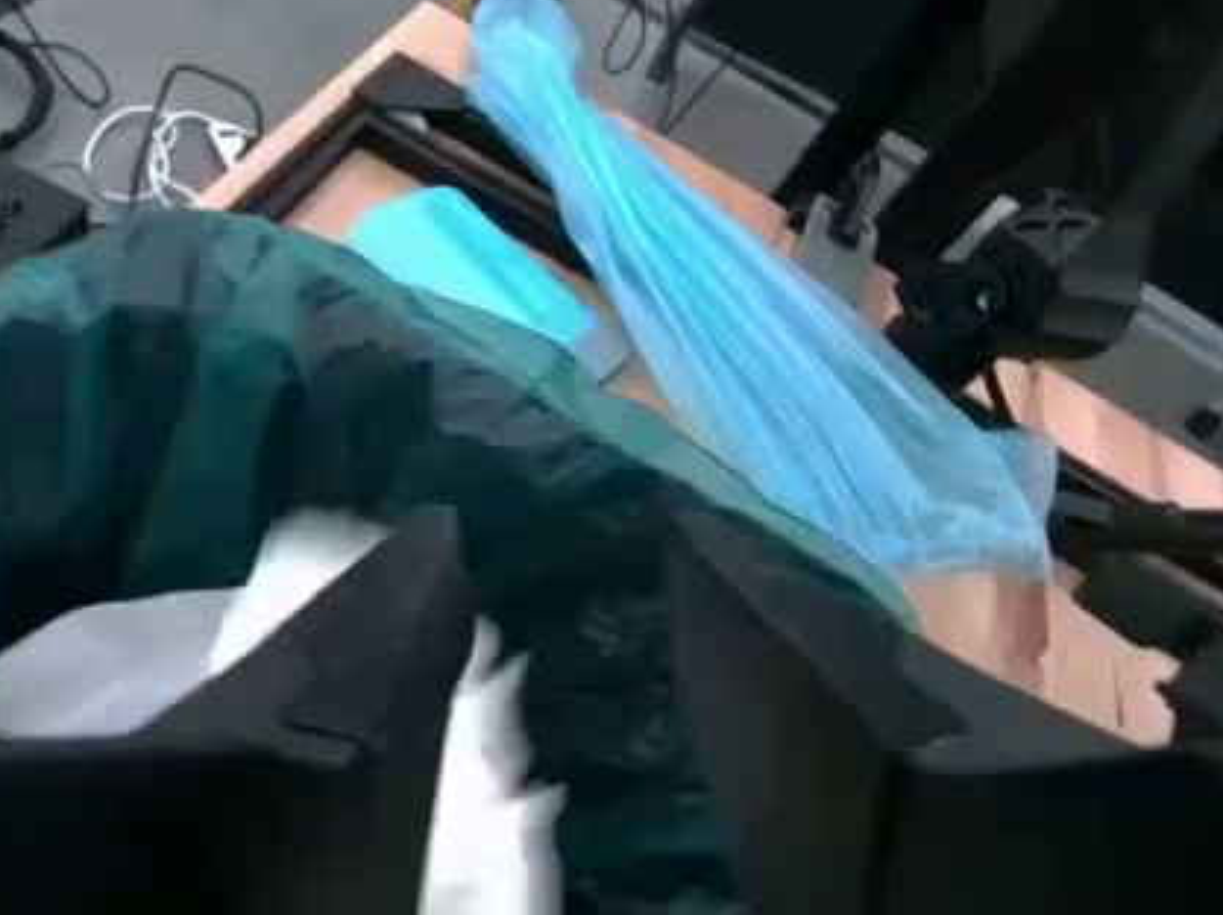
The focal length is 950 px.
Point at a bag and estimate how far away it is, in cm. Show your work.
Position in the image: (790, 385)
Endpoints: (474, 83), (1016, 571)
Span in pixels = sqrt((1016 - 474)**2 + (571 - 83)**2) = 729 px
Actual span ~ 41.0 cm
Depth = focal length * actual span / span in pixels = 950 * 41.0 / 729 = 53.4 cm
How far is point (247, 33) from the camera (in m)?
1.753
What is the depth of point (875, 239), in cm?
64.9
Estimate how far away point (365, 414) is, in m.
0.198
